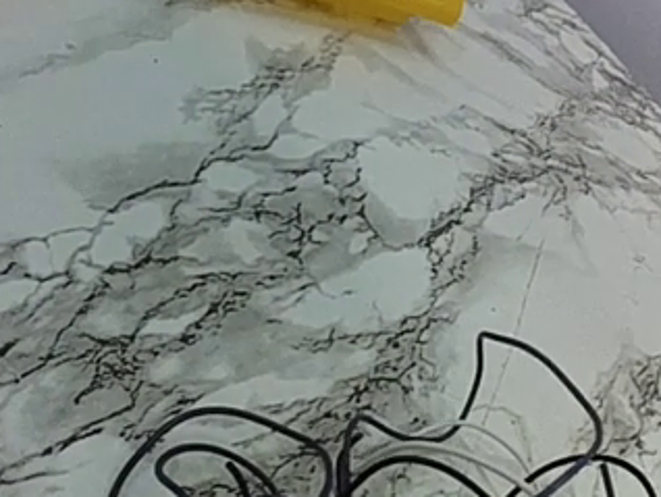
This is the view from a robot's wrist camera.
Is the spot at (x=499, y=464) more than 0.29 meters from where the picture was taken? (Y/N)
N.

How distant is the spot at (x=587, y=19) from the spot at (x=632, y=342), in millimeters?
That's roughly 457 millimeters.

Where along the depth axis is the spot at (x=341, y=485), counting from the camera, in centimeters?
About 18.7 centimeters.

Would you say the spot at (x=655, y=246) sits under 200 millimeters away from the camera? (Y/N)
N.

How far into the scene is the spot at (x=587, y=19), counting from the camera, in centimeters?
That's 65.4 centimeters.

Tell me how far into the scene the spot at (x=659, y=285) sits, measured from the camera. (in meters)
0.357 meters or so.

